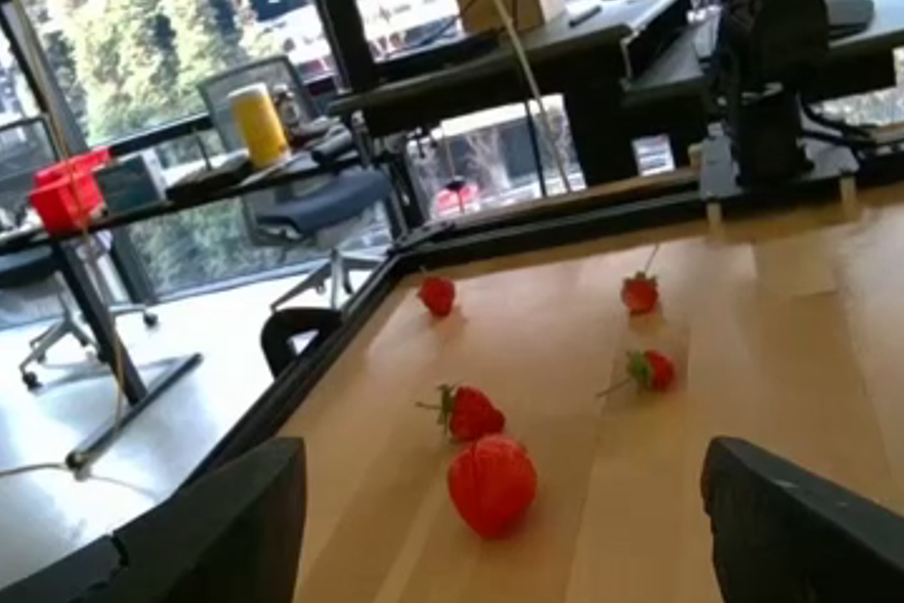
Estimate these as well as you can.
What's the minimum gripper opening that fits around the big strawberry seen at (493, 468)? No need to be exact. Close to 4 cm.
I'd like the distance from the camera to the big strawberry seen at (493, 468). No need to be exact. The depth is 40 cm.
